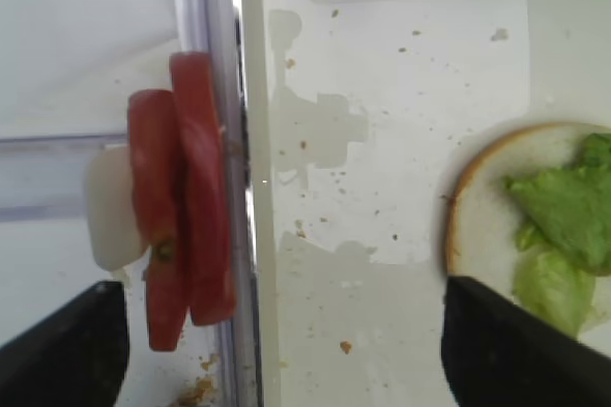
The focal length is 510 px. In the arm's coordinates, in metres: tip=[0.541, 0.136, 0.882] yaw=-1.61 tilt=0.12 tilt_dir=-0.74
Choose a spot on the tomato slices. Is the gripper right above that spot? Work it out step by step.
Tomato slices: pixel (183, 202)
Where the gripper would land: (264, 199)
Gap right in the picture ≈ -0.028 m
Gap up in the picture ≈ 0.015 m
Picture right, in the arm's axes = (cos(yaw), sin(yaw)) = (cos(-1.61), sin(-1.61)) = (-0.039, -0.999)
Picture up, in the arm's axes = (-sin(yaw), cos(yaw)) = (0.999, -0.039)
Move = gap right × picture right + gap up × picture up = -0.028 × (-0.039, -0.999) + 0.015 × (0.999, -0.039) = (0.016, 0.027) m
Target = tip + move = (0.541, 0.136) + (0.016, 0.027) = (0.557, 0.163) m
Length of the move = √(0.016² + 0.027²) = 0.031 m
Lined up (within 0.02 m)? 0.031 ≥ 0.02, so no
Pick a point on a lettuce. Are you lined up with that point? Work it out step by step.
Lettuce: pixel (561, 211)
Where the gripper would land: (264, 199)
Gap right in the picture ≈ 0.109 m
Gap up in the picture ≈ 0.002 m
Picture right, in the arm's axes = (cos(yaw), sin(yaw)) = (cos(-1.61), sin(-1.61)) = (-0.039, -0.999)
Picture up, in the arm's axes = (-sin(yaw), cos(yaw)) = (0.999, -0.039)
Move = gap right × picture right + gap up × picture up = 0.109 × (-0.039, -0.999) + 0.002 × (0.999, -0.039) = (-0.002, -0.109) m
Target = tip + move = (0.541, 0.136) + (-0.002, -0.109) = (0.539, 0.027) m
Length of the move = √((-0.002)² + (-0.109)²) = 0.109 m
Lined up (within 0.02 m)? 0.109 ≥ 0.02, so no
